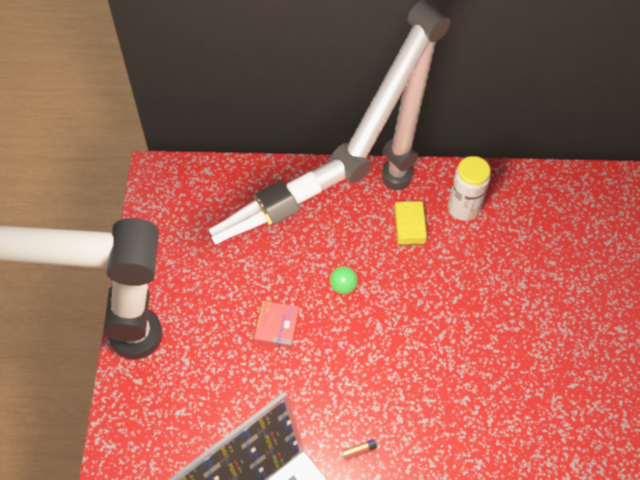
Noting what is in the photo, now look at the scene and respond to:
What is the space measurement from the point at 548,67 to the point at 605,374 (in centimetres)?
67.8

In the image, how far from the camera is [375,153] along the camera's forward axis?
221.8 cm

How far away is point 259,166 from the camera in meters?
1.975

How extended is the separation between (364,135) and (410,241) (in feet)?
1.138

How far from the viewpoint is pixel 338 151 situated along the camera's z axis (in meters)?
1.607

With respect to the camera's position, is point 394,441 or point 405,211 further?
point 405,211

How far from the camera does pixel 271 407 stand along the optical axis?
1460 mm

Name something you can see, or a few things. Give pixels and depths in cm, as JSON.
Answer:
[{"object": "sponge", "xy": [410, 223], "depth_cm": 186.2}, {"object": "battery", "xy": [359, 448], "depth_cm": 162.8}]

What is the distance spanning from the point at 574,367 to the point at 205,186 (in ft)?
2.842

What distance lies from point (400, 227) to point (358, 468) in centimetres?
51.3

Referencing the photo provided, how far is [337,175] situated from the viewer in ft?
5.257

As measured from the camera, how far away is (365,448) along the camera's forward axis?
1629 millimetres

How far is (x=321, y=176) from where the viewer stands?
159.8cm

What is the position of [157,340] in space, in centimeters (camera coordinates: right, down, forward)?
(-31.8, 19.7, 172.5)

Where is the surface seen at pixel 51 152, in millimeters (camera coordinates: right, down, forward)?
(-896, -292, 2940)

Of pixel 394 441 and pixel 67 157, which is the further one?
pixel 67 157

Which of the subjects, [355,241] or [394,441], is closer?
[394,441]

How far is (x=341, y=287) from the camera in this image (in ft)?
5.814
